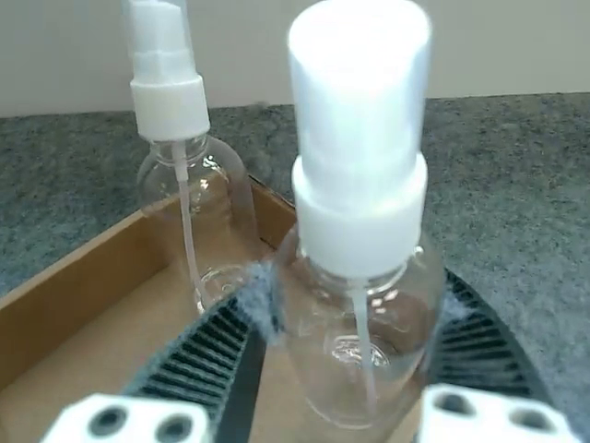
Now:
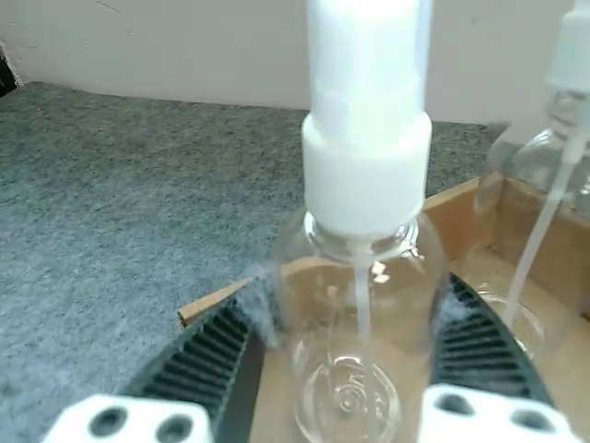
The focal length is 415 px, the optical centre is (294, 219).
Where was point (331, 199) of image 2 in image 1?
moved
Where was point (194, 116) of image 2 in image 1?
out of view
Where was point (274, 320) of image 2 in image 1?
moved
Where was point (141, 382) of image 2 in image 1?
on the gripper
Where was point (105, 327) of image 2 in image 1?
out of view
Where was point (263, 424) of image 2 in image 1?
[43, 430]
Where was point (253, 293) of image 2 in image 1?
moved
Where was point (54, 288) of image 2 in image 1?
out of view
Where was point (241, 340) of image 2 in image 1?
on the gripper
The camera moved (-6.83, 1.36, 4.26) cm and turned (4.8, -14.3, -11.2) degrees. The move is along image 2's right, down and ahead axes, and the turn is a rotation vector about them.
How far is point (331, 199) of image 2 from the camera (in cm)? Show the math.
Same point in image 1: it moved, so can't triangulate
Depth ~ 8.9 cm
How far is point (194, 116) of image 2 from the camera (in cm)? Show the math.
Same point in image 1: out of view, so can't triangulate
Depth ~ 36.7 cm
